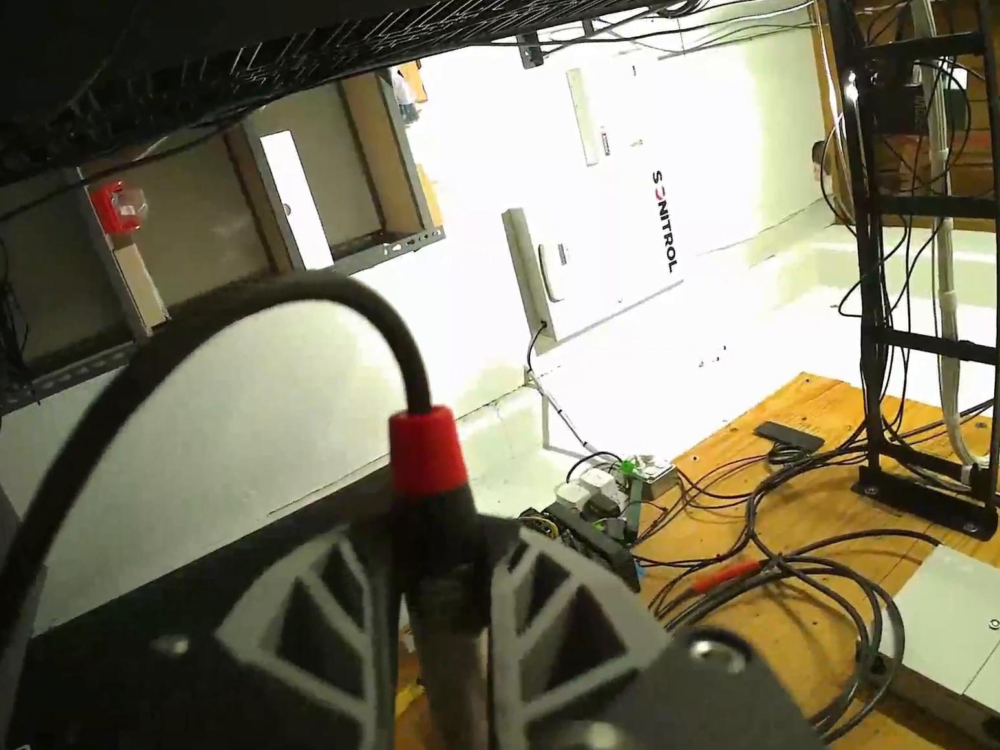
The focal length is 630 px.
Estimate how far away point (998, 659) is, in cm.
86.1
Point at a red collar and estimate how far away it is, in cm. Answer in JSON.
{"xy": [425, 457], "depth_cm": 11.2}
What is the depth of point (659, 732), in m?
0.065
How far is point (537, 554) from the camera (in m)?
0.102
